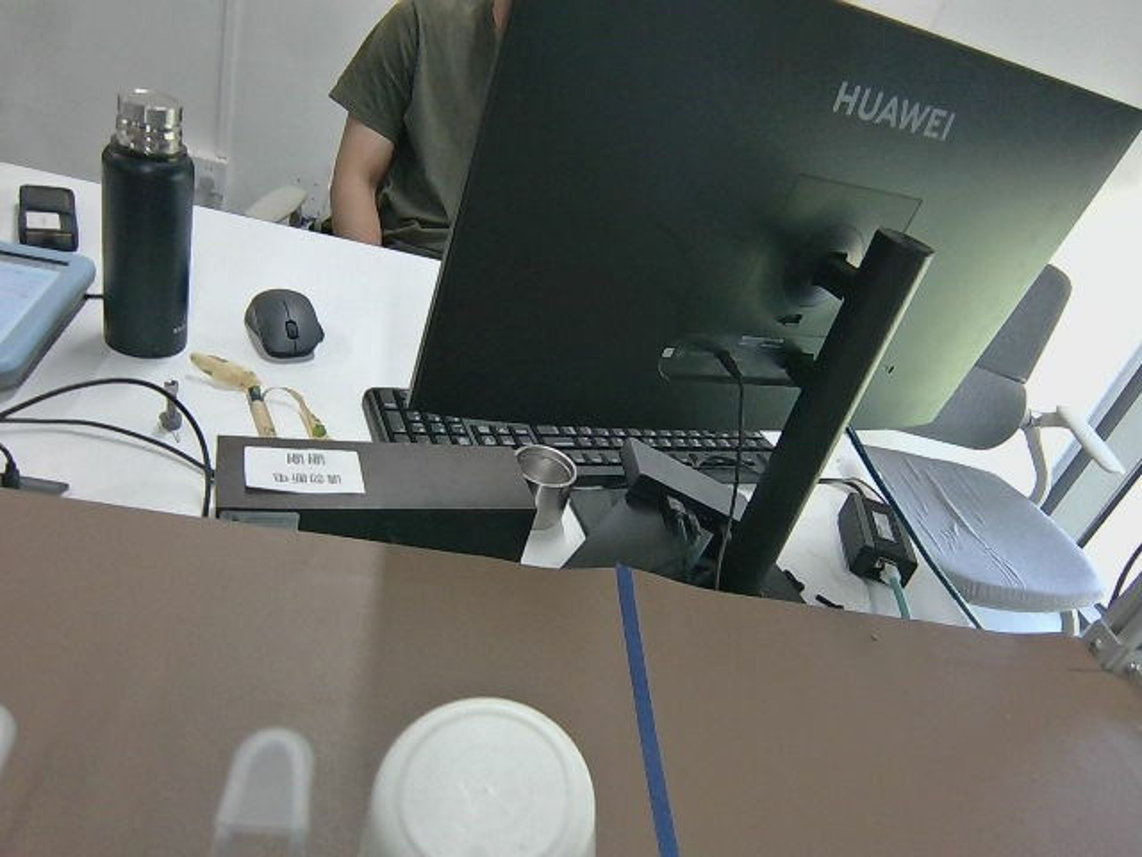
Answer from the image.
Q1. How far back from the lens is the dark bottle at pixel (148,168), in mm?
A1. ~674 mm

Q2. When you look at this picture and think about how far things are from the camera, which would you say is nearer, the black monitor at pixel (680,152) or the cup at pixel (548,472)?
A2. the black monitor

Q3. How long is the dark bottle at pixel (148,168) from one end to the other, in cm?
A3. ~23.1 cm

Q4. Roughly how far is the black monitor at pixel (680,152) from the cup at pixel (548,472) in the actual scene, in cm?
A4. ~31.9 cm

